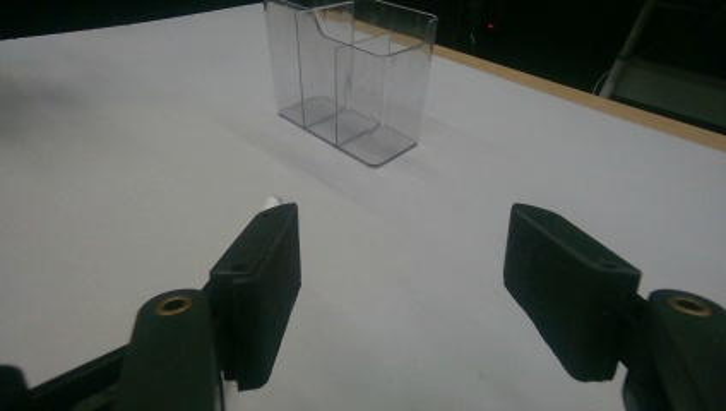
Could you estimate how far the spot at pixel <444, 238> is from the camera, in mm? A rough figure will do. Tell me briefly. 234 millimetres, roughly.
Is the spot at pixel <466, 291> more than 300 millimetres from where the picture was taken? No.
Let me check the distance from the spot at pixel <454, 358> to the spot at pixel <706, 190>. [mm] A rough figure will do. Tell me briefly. It's about 273 millimetres.
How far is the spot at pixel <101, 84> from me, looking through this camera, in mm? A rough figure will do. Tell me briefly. Its depth is about 376 millimetres.
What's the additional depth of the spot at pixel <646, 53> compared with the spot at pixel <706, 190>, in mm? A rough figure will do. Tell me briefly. Close to 1090 millimetres.
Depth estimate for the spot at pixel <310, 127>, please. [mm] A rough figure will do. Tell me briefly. I'd say 319 millimetres.
